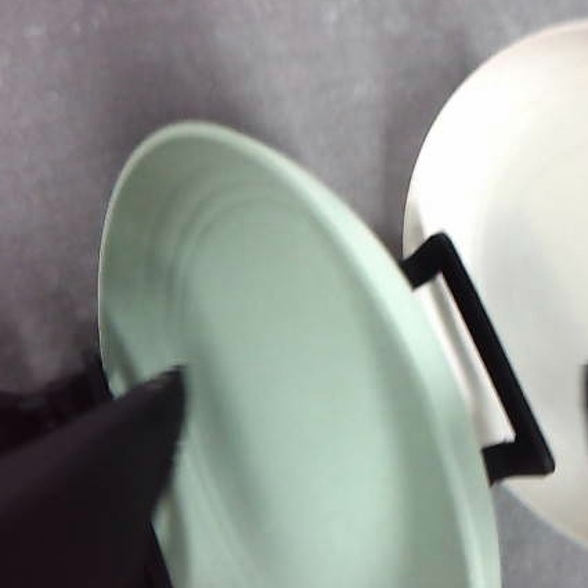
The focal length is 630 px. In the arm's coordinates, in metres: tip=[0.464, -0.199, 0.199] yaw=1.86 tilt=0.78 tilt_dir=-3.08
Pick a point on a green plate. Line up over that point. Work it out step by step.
Green plate: pixel (331, 469)
Spot straight below the gripper: (347, 419)
Offset right in the picture ≈ -0.002 m
Offset up in the picture ≈ -0.012 m
Picture right, in the arm's axes = (cos(yaw), sin(yaw)) = (cos(1.86), sin(1.86)) = (-0.285, 0.958)
Picture up, in the arm's axes = (-sin(yaw), cos(yaw)) = (-0.958, -0.285)
Move = offset right * picture right + offset up * picture up = -0.002 * (-0.285, 0.958) + (-0.012) * (-0.958, -0.285) = (0.012, 0.002) m
New position = tip + move = (0.464, -0.199) + (0.012, 0.002) = (0.476, -0.197) m
Length of the move = sqrt(0.012^2 + 0.002^2) = 0.012 m
Lined up before moving (within 0.02 m)? 0.012 < 0.02, so yes
